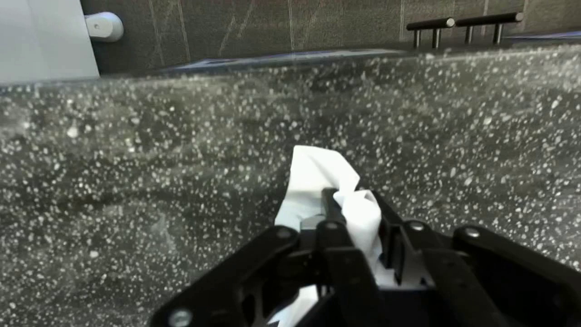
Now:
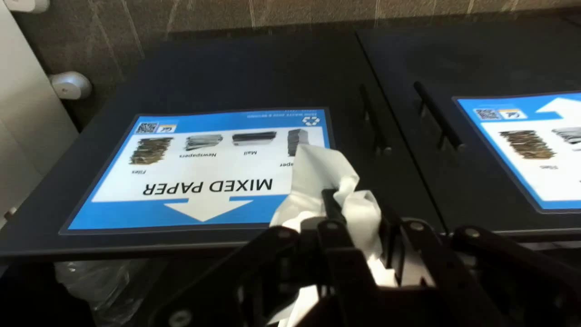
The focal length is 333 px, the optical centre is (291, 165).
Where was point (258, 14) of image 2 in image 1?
[298, 41]
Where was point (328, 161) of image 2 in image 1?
moved
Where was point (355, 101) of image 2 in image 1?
[402, 49]
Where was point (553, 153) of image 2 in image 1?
out of view
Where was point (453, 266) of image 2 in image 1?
on the gripper
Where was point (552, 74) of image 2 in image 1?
out of view
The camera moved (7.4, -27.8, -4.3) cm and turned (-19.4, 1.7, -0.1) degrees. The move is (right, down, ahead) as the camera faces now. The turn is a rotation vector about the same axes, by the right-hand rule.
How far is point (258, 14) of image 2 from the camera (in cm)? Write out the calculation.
In image 1: (298, 41)
Lens distortion: small
Without the rotation = (298, 41) rotated by (19.4, -1.7, 0.1) degrees = (289, -113)
Parallax in y = -113 − 14 = -127 px
Pixels from centre = -113 − 165 = -278 px
Depth = (focal length × move down − pixels from centre × move ahead) / parallax = (333 × (-27.8) − (-278) × (-4.3)) / (-127) = (-9257.4 − 1195.4) / (-127) = -10452.8 / (-127) = 82.3 cm
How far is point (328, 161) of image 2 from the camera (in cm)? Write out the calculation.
In image 1: it moved, so can't triangulate
Depth by eye ≈ 16.6 cm
